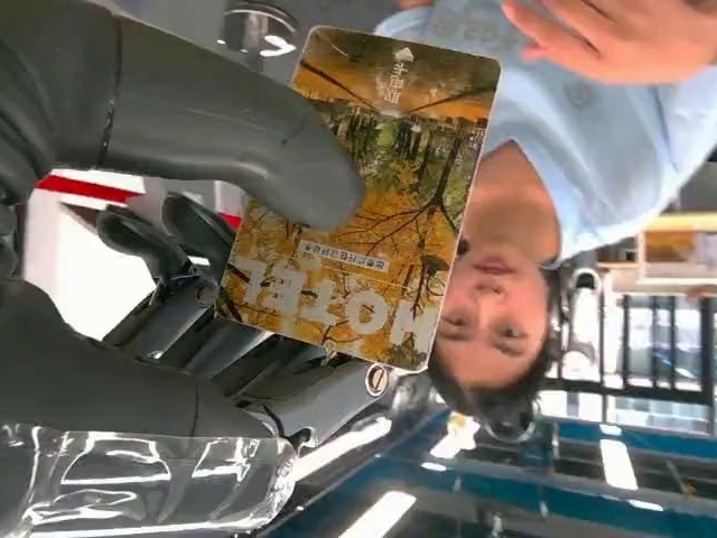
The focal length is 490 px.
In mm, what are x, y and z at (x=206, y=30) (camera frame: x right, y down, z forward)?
(-453, -708, 1429)

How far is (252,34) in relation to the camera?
1.976 meters

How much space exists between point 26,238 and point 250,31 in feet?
7.531

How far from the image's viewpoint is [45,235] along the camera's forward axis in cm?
311.3

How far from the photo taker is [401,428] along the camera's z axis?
16.283 ft

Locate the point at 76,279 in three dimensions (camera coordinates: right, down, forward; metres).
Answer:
(-1.856, 0.070, 3.130)

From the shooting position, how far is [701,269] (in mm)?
2267

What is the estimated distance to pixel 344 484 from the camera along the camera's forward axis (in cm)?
383.1

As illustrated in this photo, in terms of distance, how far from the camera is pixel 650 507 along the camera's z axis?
3.599 meters

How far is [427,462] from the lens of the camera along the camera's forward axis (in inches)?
173.99

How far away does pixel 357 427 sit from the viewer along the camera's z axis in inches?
182.10
